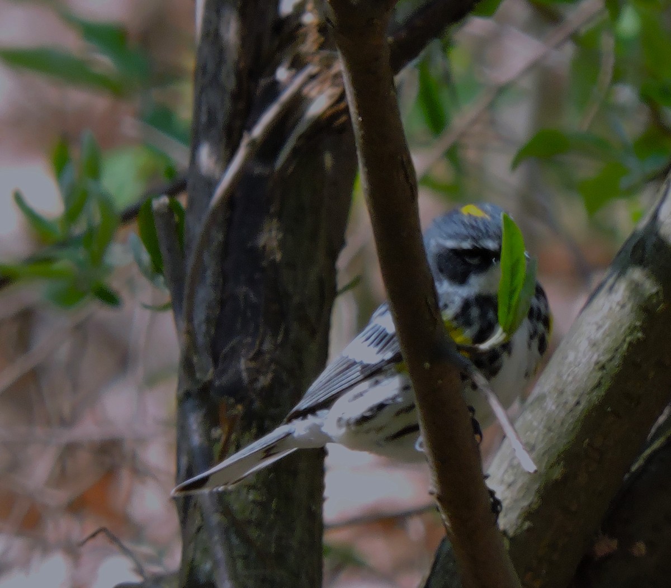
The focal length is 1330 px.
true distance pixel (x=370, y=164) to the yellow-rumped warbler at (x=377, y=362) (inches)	5.2
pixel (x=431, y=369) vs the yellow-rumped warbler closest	pixel (x=431, y=369)
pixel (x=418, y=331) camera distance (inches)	11.1
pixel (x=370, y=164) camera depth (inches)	10.7
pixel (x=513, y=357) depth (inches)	15.2
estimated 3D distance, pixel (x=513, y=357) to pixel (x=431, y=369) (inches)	4.2
